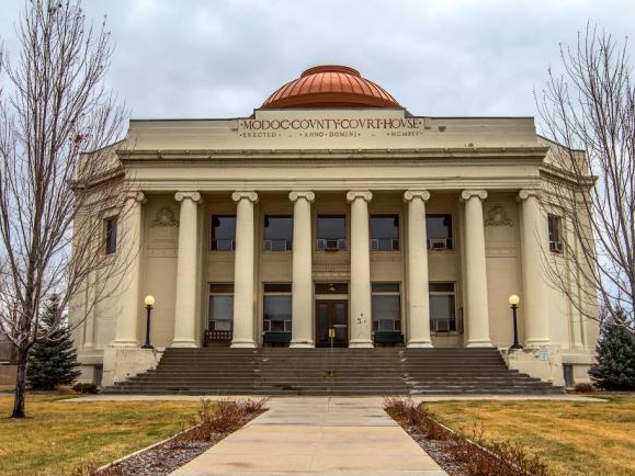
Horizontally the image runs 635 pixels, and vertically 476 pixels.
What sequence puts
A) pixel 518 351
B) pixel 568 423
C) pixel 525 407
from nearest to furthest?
1. pixel 568 423
2. pixel 525 407
3. pixel 518 351

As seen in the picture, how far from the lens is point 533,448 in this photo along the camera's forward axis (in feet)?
35.7

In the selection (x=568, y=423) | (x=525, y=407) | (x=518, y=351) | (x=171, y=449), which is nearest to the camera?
(x=171, y=449)

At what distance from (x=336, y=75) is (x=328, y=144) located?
11728 millimetres

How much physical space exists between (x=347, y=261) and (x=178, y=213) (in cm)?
875

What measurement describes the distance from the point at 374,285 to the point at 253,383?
10429mm

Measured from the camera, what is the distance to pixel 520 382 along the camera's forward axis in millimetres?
26500

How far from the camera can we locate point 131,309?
3160 centimetres

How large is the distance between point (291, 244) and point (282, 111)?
21.9 ft

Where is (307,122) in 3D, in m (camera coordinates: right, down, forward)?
(-0.48, -5.66, 33.44)

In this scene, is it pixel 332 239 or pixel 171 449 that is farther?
pixel 332 239

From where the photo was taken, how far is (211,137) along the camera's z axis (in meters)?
33.6

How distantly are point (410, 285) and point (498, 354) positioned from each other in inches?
194

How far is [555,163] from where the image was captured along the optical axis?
3517cm

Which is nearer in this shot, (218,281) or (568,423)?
(568,423)

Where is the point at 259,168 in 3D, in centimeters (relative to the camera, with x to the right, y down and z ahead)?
(-277, -332, 3257)

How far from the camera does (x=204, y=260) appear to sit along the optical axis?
34461mm

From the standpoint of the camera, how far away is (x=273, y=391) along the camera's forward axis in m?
25.3

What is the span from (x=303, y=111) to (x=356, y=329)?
11007 mm

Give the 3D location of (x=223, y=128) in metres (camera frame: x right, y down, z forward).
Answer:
(-4.64, -5.37, 33.64)

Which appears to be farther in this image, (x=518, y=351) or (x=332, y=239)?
(x=332, y=239)

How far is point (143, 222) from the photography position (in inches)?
1318

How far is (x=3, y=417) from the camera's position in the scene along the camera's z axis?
56.6 ft
